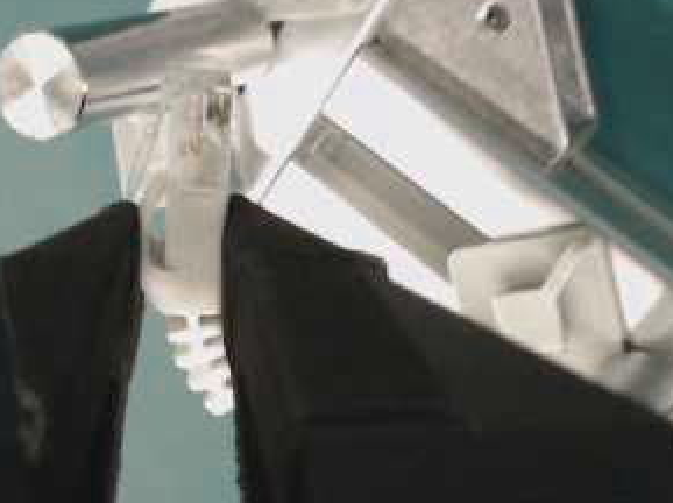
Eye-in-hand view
Looking at this photo, what's the depth of the grey post located at (122, 66), in millimeters? Reply in plain English.

About 166 mm from the camera.

Figure out whether the spot at (75, 122) or the spot at (590, 182) is nearer the camera. Reply in plain English.

The closer one is the spot at (75, 122).

Compared with the spot at (129, 441), is the spot at (329, 3) closer to the camera?

yes

Tell which is farther away: the spot at (203, 143) or the spot at (620, 59). Reply in plain English.

The more distant is the spot at (620, 59).

Depth to the spot at (485, 45), please. Answer in millimeters. Reply in plain English.

199 mm from the camera.

